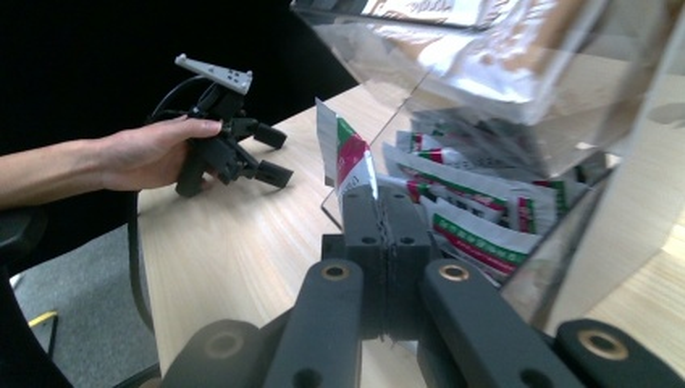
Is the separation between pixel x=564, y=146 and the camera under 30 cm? Yes.
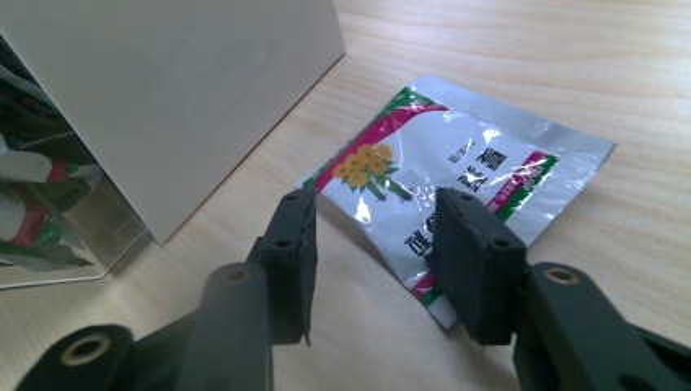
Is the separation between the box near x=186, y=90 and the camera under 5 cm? No.
